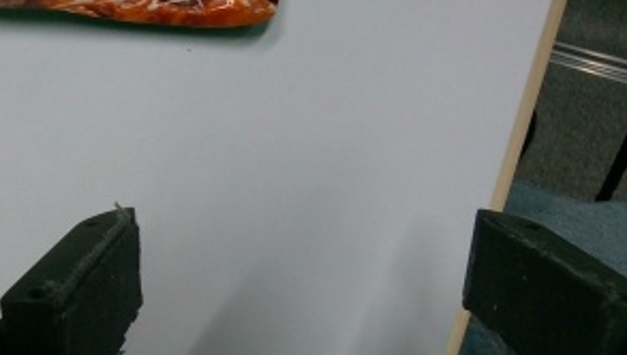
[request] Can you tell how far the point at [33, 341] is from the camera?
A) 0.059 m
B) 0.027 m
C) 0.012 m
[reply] A
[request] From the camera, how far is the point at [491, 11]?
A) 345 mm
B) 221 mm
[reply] B
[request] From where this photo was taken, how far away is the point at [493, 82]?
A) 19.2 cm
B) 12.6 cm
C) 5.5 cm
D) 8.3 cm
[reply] A
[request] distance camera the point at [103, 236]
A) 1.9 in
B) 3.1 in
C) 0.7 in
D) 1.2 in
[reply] B
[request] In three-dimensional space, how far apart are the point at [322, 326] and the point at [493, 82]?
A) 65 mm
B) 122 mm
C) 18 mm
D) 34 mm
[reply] B
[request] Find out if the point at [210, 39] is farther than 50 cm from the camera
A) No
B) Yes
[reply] A
